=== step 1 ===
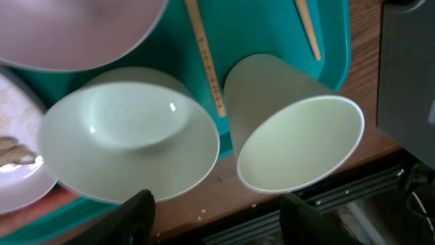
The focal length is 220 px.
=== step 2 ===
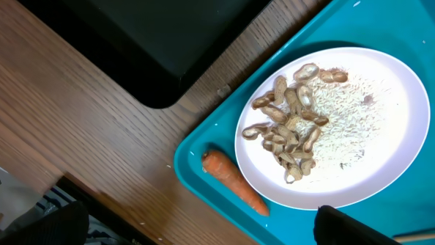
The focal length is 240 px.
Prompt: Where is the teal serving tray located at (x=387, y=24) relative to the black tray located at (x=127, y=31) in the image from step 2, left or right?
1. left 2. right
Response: 2

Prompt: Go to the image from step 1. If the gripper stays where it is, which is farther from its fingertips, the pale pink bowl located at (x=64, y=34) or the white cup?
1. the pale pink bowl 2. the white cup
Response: 1

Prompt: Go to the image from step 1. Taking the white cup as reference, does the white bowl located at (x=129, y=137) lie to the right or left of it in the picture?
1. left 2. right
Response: 1

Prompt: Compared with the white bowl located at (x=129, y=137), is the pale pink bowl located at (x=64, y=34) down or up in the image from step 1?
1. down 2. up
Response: 2

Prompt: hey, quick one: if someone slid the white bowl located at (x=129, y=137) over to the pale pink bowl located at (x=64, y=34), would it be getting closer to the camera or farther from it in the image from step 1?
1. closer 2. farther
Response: 1

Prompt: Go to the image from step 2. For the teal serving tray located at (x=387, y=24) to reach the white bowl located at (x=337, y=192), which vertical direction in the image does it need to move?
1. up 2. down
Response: 2

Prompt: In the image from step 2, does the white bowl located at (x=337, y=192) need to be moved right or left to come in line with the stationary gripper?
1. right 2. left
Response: 2

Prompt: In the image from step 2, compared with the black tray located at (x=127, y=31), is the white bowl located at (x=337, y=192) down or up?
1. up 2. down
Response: 2

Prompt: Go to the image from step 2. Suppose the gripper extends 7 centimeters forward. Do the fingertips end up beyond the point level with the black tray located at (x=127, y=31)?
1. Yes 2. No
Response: 2

